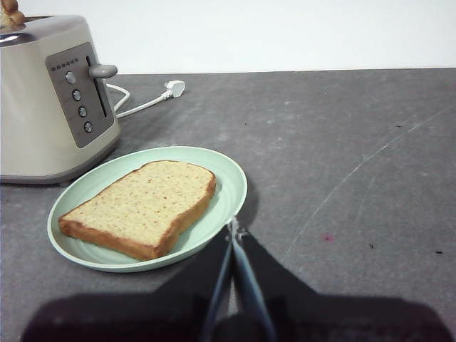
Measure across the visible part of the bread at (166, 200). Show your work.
Physical size ≈ 13.4 cm
Edge pixels: (98, 244), (211, 172)
Size in the image = √((211 − 98)² + (244 − 172)²) = 134 px
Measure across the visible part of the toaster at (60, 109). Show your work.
Physical size ≈ 19.6 cm
Edge pixels: (60, 16), (60, 182)
Size in the image = 182 − 16 = 166 px
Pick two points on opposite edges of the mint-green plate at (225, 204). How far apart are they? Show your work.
Physical size ≈ 19.0 cm
Edge pixels: (50, 242), (245, 177)
Size in the image = √((245 − 50)² + (242 − 177)²) = 206 px
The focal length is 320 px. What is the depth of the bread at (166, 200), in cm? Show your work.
Depth = focal length × physical size ÷ size in the image = 320 × 13.4 ÷ 134 = 32.0 cm
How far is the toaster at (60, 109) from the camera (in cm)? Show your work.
Depth = focal length × physical size ÷ size in the image = 320 × 19.6 ÷ 166 = 37.8 cm
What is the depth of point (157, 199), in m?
0.32
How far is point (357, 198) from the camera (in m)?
0.33
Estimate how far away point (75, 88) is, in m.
0.37
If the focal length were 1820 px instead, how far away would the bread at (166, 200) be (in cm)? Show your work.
Depth = focal length × physical size ÷ size in the image = 1820 × 13.4 ÷ 134 = 182.0 cm
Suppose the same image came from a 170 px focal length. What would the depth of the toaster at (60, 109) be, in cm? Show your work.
Depth = focal length × physical size ÷ size in the image = 170 × 19.6 ÷ 166 = 20.1 cm
